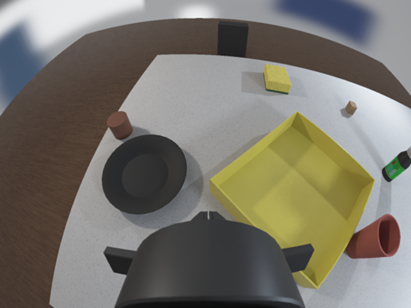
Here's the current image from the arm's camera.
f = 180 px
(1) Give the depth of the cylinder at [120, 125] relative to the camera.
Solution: Estimated at 34 centimetres.
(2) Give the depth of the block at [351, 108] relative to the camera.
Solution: Estimated at 41 centimetres.
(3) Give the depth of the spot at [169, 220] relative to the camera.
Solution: Estimated at 28 centimetres.
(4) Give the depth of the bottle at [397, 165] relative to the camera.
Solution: Estimated at 26 centimetres.
